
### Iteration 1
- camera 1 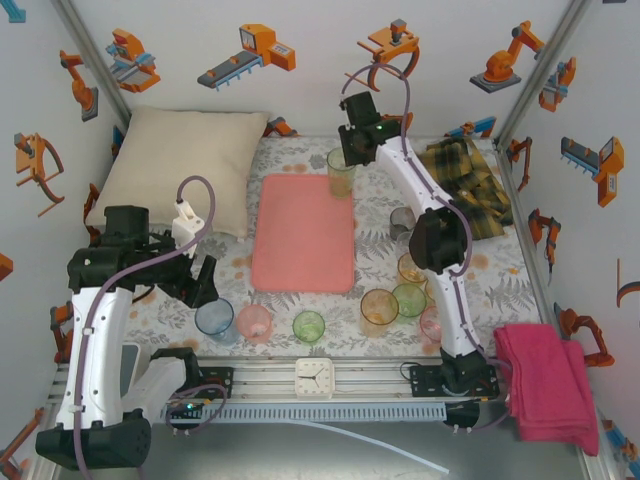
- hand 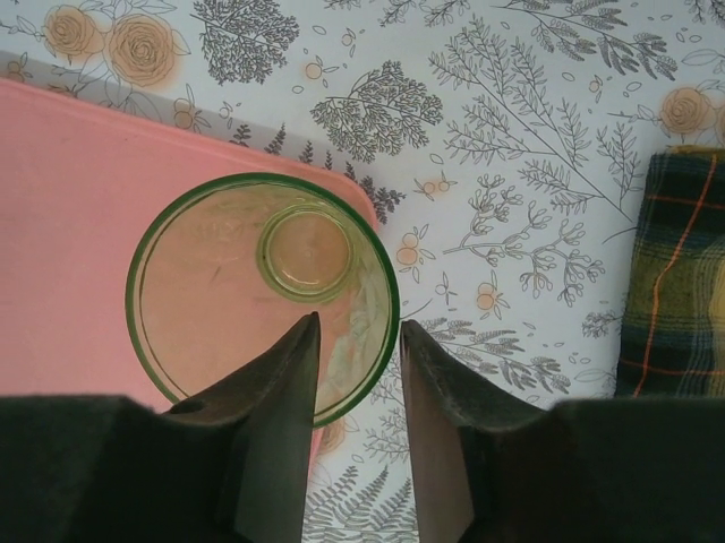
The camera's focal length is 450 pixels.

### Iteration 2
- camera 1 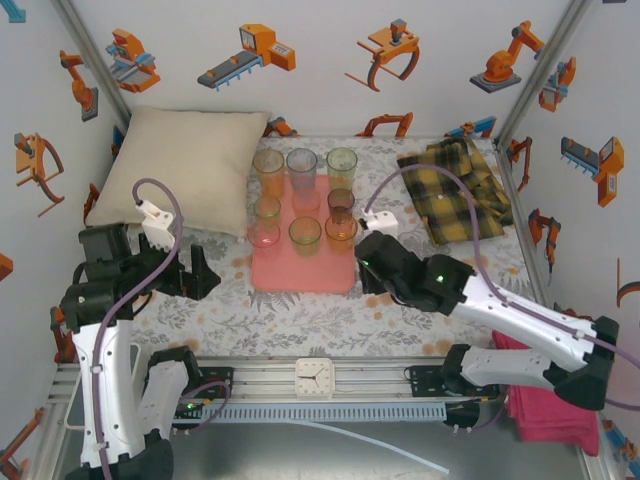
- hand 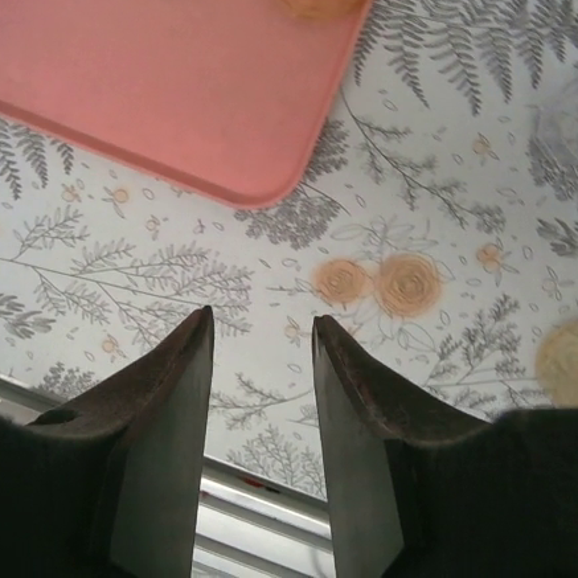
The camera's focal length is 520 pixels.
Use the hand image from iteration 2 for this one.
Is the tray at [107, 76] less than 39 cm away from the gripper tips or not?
Yes.

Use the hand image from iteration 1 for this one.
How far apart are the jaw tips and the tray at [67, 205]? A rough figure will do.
From the end effector fingertips to the tray at [67, 205] it is 22 cm.


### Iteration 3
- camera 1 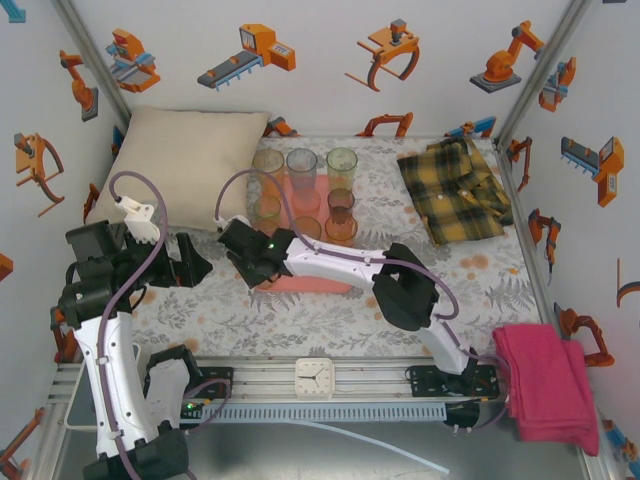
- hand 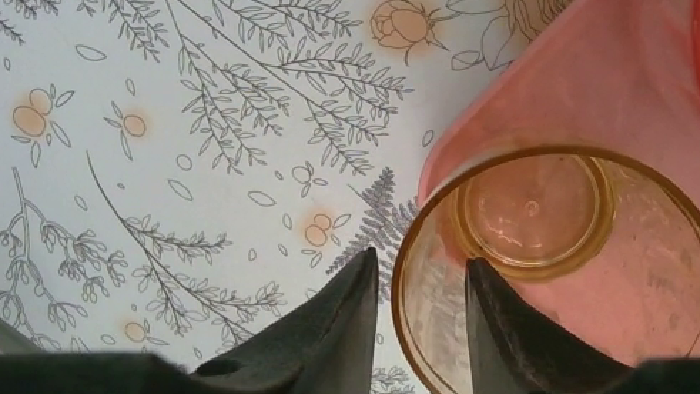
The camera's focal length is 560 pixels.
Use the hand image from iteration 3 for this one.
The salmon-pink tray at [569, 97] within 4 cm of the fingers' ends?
No.

